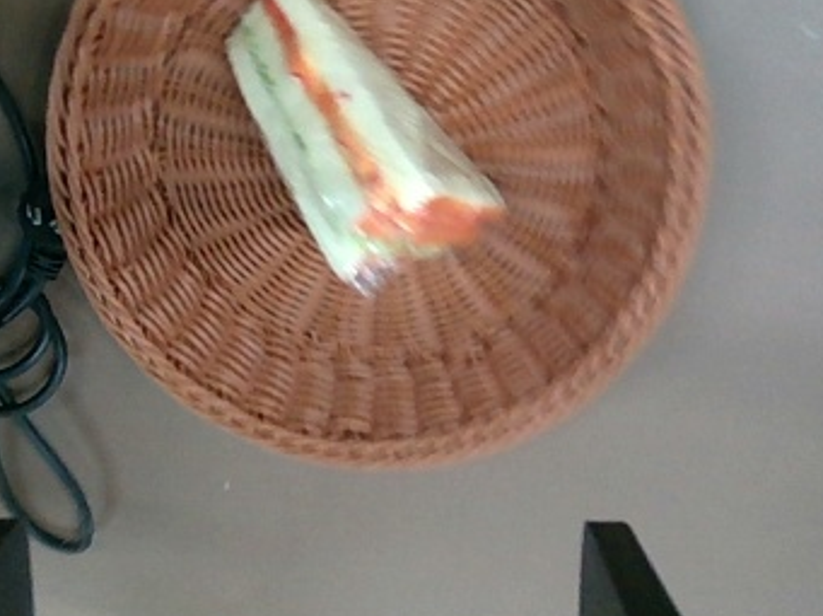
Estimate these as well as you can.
(1) Suppose the left side of the image were blacked out. Would the part of the basket seen at (592, 6) be hidden?
Solution: no
(2) Were the basket seen at (592, 6) exchanged with an item placed at the very middle of the picture, in which direction, left or right, would the item be carried?
Solution: right
